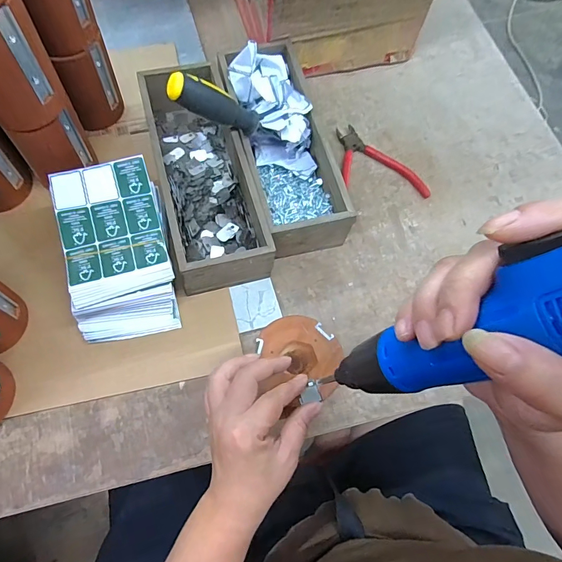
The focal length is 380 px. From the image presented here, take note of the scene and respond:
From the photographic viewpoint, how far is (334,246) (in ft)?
1.556

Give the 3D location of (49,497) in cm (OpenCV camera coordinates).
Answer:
(-22.8, 21.4, 33.1)

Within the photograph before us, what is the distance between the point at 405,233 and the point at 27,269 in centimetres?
46.0

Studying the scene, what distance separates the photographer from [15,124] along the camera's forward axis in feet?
1.252

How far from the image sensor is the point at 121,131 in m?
0.523

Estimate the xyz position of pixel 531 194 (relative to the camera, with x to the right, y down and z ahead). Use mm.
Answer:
(319, -106, 548)

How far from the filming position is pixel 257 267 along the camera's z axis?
41.1cm

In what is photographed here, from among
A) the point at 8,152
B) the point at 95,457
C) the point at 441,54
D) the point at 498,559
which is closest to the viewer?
the point at 498,559

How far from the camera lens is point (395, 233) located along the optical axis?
504mm

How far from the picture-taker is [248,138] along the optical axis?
0.467 meters

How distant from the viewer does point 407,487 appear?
0.439m

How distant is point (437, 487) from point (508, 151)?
45.1cm

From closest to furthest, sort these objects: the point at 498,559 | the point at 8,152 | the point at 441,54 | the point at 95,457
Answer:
the point at 498,559 < the point at 95,457 < the point at 8,152 < the point at 441,54

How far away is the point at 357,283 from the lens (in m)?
0.469

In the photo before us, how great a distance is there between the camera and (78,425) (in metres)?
0.363

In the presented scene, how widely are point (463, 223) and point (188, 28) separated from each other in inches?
19.80

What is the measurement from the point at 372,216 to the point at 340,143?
0.387 ft

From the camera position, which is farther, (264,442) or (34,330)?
(34,330)

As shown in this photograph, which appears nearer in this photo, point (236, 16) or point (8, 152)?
point (8, 152)

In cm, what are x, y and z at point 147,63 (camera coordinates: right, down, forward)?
(-20.0, -31.6, 57.8)

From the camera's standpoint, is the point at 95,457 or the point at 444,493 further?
the point at 444,493

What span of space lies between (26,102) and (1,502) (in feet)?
1.287

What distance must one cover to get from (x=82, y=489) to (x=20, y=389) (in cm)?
12.4
